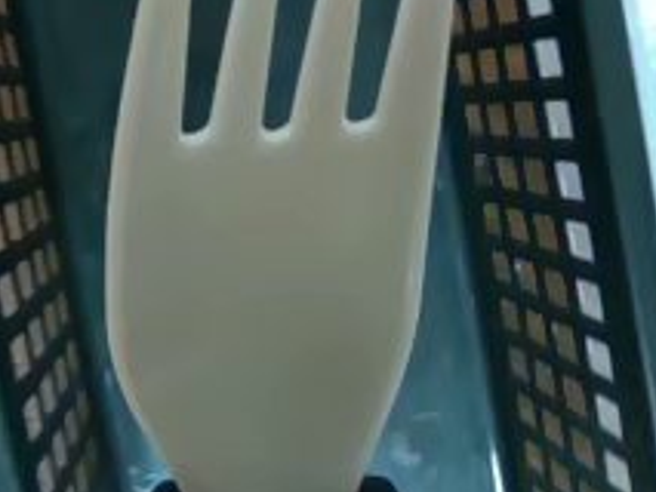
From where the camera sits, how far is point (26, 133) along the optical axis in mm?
226

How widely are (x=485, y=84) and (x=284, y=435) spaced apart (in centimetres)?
15.8

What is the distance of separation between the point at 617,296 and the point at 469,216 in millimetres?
73

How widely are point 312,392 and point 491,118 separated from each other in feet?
0.505

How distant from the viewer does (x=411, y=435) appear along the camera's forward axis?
0.897 ft

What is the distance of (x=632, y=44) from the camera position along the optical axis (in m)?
0.180

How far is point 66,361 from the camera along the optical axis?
0.753ft

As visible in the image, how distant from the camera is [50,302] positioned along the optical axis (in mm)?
223

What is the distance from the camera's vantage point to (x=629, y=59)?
0.592 ft

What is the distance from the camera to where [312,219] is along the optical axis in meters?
0.087

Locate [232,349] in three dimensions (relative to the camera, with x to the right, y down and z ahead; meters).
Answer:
(-0.009, 0.009, 0.088)

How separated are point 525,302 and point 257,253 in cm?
16.1

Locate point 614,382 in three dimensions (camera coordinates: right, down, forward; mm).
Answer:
(55, 26, 202)

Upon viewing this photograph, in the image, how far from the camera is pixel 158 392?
88 mm

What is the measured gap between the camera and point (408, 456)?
27.4 cm

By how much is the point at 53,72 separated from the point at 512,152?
0.373 feet

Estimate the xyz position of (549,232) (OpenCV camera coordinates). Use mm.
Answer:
(46, -3, 216)
